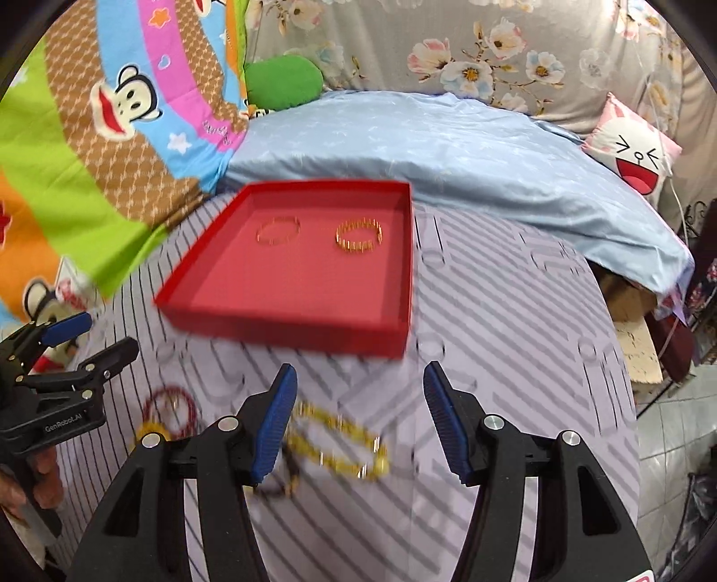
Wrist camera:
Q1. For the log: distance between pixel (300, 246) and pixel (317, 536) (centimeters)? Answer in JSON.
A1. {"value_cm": 30.6}

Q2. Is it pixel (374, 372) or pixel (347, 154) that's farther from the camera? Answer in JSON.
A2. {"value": "pixel (347, 154)"}

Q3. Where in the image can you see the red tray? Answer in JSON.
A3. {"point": [287, 329]}

